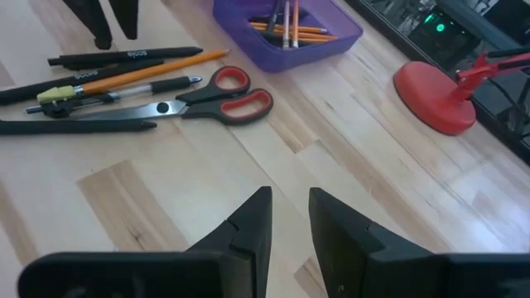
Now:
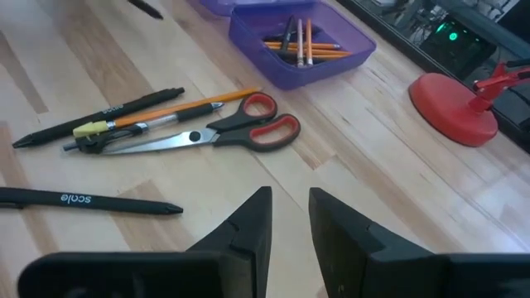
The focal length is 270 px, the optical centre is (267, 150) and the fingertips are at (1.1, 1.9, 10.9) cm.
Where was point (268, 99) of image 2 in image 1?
[241, 73]
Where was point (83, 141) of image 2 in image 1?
[49, 107]
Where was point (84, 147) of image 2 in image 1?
[50, 113]
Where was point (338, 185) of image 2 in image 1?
[320, 169]
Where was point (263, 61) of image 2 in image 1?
[247, 42]
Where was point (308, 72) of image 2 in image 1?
[293, 55]
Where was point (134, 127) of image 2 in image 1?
[105, 96]
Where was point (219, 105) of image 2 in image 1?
[197, 80]
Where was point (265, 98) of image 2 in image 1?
[238, 71]
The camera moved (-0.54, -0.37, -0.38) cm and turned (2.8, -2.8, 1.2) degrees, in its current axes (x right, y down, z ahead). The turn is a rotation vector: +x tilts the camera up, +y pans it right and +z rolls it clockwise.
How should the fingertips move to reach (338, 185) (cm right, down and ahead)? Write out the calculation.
Same point in image 1: (320, 169)
Lens distortion: small
Corrected for the turn = (320, 169) rotated by (-2.8, 2.8, -1.2) degrees = (335, 181)
Disparity in y = 181 - 185 = -4 px, too small to triangulate
Depth by eye ≈ 28.4 cm
Right of the camera = (x - centre x) × depth / focal length = (338 - 267) × 28.4 / 270 = 7.5 cm
Down from the camera = (y - centre y) × depth / focal length = (185 - 150) × 28.4 / 270 = 3.7 cm
Offset = (right, down, depth) - fingertips = (7.5, 3.7, 28.4) - (1.1, 1.9, 10.9) = (6.4, 1.8, 17.5) cm
Between the fingers? no
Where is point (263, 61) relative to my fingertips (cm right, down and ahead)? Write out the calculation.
Same point in image 1: (247, 42)
Lens distortion: small
Corrected for the turn = (247, 42) rotated by (-2.8, 2.8, -1.2) degrees = (258, 58)
Disparity in x = 258 - 263 = -5 px, too small to triangulate
Depth by eye ≈ 33.8 cm
Right of the camera = (x - centre x) × depth / focal length = (263 - 267) × 33.8 / 270 = -0.5 cm
Down from the camera = (y - centre y) × depth / focal length = (61 - 150) × 33.8 / 270 = -11.1 cm
Offset = (right, down, depth) - fingertips = (-0.5, -11.1, 33.8) - (1.1, 1.9, 10.9) = (-1.6, -13.0, 22.9) cm
Between the fingers? no
